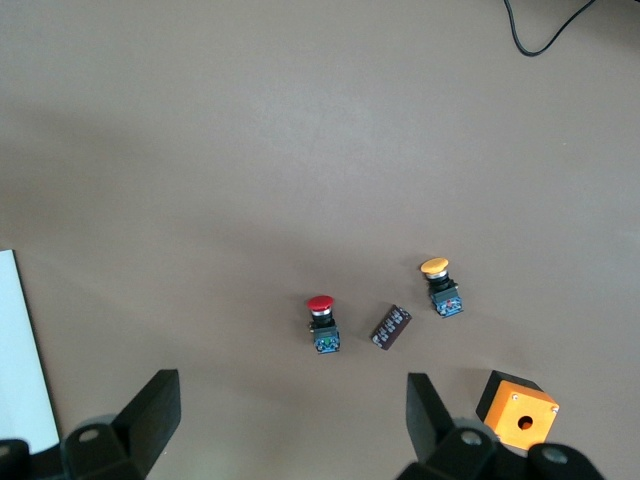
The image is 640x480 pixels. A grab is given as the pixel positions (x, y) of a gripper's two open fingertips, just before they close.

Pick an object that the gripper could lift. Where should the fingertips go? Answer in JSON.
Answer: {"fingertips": [[377, 315], [402, 334]]}

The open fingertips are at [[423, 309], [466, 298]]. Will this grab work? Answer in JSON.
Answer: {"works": true}

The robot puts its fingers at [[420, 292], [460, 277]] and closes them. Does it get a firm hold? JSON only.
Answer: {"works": true}

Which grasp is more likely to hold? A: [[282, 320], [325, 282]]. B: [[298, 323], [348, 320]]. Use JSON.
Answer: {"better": "B", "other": "slips"}

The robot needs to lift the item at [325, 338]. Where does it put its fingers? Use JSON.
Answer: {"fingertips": [[303, 325], [343, 318]]}

